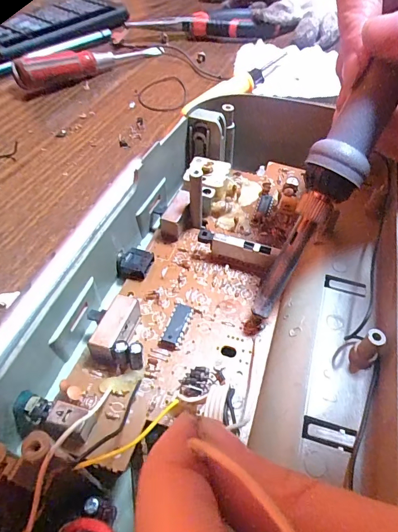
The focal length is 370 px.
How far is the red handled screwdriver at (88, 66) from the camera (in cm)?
31.8
